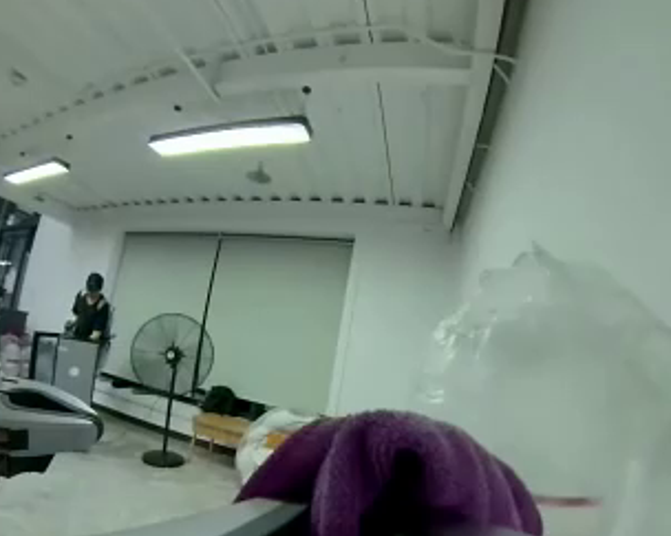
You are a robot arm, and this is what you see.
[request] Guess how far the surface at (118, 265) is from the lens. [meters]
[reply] 4.60 meters
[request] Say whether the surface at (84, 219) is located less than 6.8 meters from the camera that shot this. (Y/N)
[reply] Y
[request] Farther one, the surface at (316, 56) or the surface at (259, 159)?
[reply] The surface at (259, 159)
